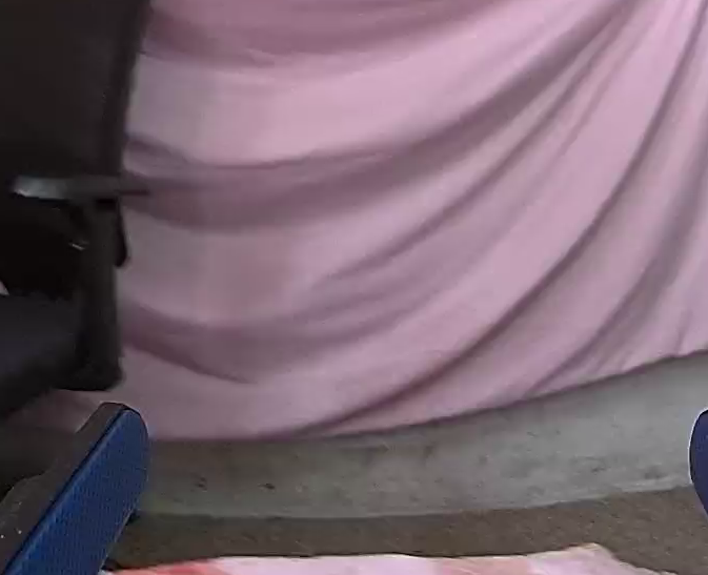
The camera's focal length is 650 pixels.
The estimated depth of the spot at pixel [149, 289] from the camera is 1.024 m.
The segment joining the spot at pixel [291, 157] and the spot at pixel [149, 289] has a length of 0.317 m.
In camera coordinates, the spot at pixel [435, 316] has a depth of 1.095 m.
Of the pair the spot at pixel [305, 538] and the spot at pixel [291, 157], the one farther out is the spot at pixel [305, 538].
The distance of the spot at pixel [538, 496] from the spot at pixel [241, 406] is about 0.656 m.
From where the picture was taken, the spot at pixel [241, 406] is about 1.086 m away.
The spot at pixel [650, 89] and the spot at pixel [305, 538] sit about 1.057 m from each other.
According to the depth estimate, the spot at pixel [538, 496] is 1.287 m from the camera.
